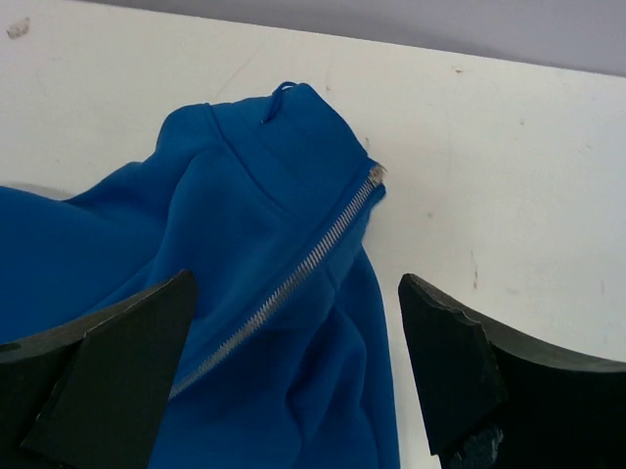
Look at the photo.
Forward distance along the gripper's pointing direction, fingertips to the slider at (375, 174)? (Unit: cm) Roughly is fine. 11 centimeters
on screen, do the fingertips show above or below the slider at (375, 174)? Below
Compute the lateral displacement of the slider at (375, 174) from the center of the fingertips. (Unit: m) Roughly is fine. Right: 0.05 meters
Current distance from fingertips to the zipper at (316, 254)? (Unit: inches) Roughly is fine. 4 inches
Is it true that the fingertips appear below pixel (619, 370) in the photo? No
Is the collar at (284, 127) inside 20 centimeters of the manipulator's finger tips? Yes
